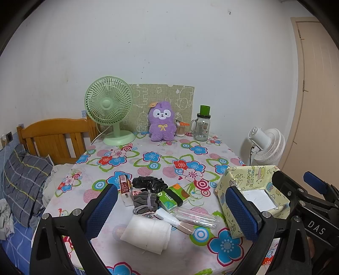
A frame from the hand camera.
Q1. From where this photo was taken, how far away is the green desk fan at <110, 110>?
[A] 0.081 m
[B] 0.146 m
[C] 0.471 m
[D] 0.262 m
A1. C

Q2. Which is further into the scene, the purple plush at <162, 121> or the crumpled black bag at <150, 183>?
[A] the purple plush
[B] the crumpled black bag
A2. A

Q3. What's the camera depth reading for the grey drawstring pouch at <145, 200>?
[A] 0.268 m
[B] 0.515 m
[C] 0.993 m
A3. A

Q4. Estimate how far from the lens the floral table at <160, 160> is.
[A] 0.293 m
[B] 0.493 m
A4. B

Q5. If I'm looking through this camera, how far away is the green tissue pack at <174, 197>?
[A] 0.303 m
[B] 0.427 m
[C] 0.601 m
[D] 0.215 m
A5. A

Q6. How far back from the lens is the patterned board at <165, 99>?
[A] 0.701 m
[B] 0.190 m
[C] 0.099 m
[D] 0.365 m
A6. A

